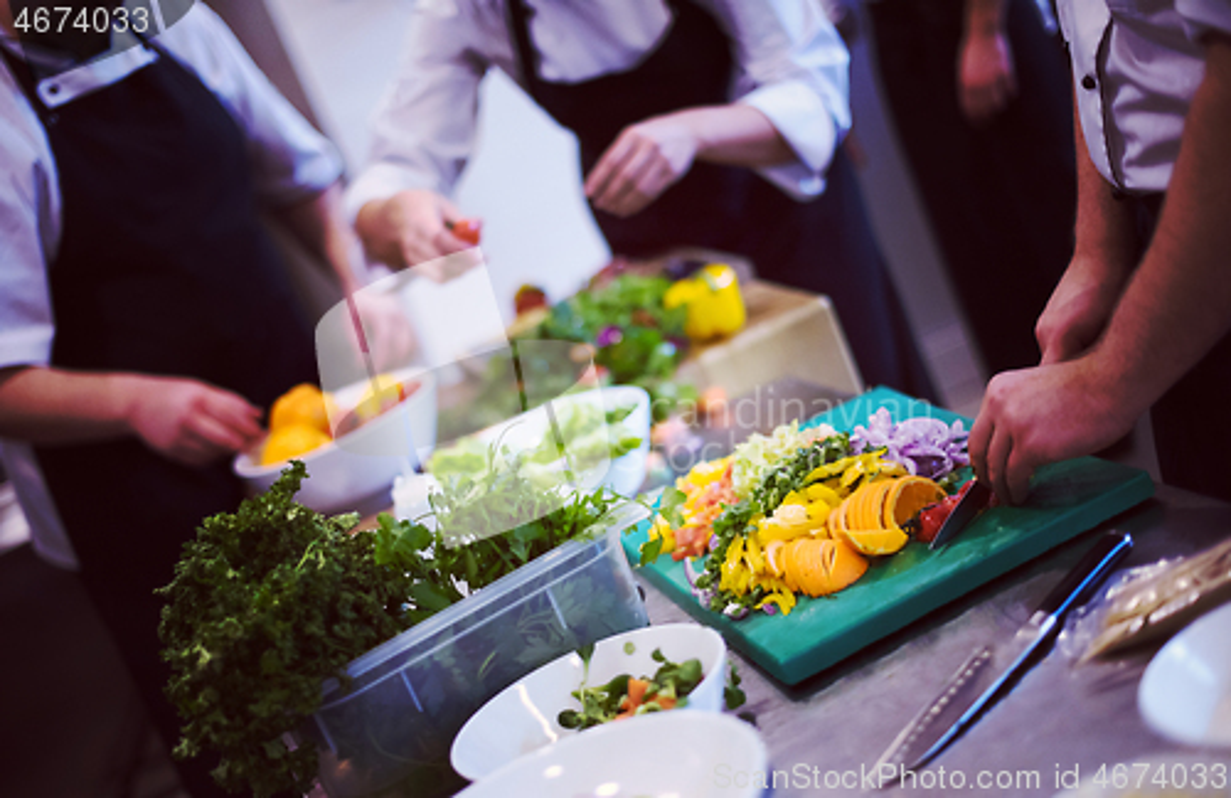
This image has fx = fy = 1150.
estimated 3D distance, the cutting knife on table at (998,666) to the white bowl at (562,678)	27.5 cm
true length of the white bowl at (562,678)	18.7 cm
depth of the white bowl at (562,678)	76.3 cm
